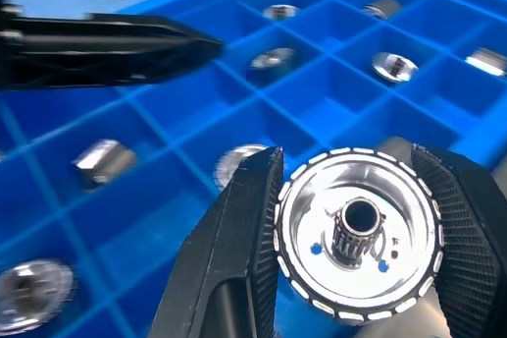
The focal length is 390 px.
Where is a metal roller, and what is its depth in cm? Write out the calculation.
Location: (356, 230)
Opposite edges: (358, 149), (358, 323)
Apparent span = 323 − 149 = 174 px
True span ≈ 3.8 cm
Depth = focal length × true span / apparent span = 390 × 3.8 / 174 = 8.5 cm
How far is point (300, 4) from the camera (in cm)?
34.8
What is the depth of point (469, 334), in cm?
7.0
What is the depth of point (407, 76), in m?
0.274
